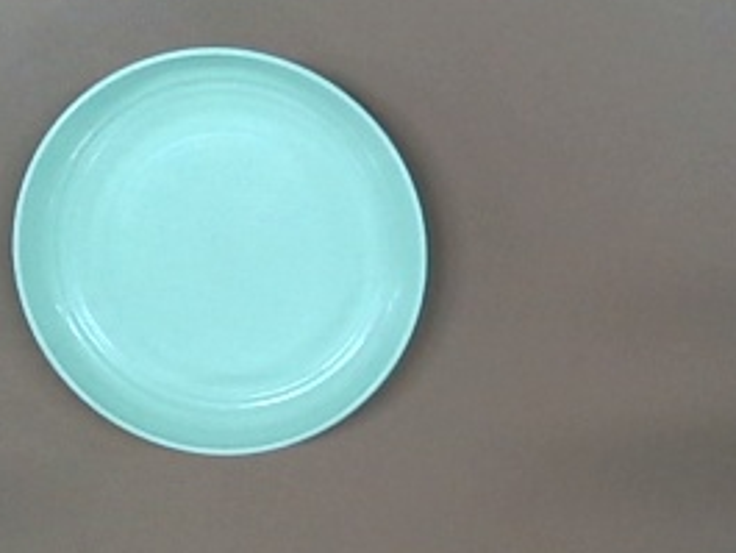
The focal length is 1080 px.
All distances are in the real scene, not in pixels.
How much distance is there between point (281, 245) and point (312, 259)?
1.7 centimetres

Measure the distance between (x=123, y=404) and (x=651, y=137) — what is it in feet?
0.964

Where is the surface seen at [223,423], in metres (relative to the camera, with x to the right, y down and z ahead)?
(-0.073, 0.075, 0.547)

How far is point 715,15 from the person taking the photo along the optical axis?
513 millimetres

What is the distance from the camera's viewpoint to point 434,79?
1.719 feet

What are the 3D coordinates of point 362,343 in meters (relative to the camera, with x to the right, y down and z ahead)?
(-0.002, 0.034, 0.537)

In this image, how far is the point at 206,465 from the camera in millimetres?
566

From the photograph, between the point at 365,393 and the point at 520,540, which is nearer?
the point at 365,393

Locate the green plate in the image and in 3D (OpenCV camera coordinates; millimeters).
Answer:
(223, 251), at (-71, -12, 538)

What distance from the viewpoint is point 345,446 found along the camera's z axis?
561 millimetres

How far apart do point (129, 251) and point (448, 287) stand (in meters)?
0.160

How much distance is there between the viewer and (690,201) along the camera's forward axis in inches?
20.90

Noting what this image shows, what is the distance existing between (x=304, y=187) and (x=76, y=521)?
22.0cm

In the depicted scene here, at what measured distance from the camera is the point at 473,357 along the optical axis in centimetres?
54.9

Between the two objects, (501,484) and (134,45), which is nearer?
(134,45)

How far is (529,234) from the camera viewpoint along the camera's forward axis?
0.537 m

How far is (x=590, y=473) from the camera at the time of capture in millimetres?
559
